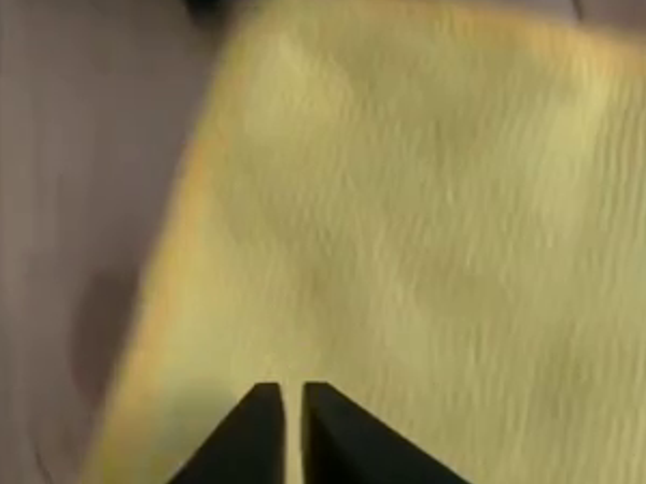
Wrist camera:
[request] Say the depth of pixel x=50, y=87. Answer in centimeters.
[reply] 16.3 centimeters
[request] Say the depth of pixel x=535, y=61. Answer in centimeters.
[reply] 15.9 centimeters
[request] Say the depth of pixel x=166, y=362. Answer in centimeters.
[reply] 14.1 centimeters
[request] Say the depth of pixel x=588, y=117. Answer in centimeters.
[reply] 15.5 centimeters
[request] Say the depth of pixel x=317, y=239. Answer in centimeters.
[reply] 14.9 centimeters
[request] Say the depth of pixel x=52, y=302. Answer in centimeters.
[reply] 14.7 centimeters
